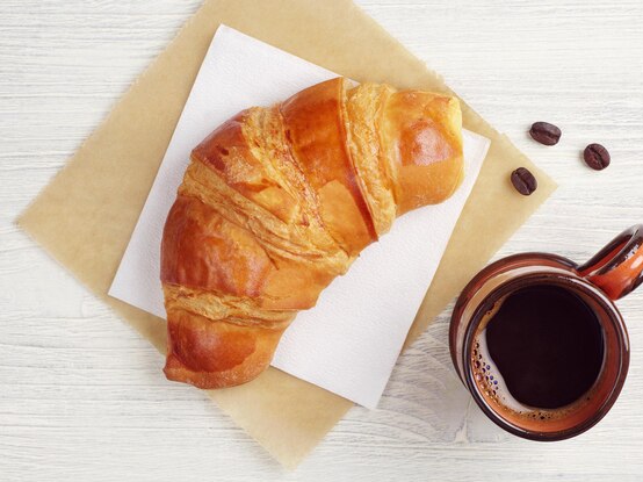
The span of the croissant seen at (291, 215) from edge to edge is 72mm.
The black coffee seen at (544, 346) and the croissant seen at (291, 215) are 108mm apart.
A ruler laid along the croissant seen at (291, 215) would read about 145mm.
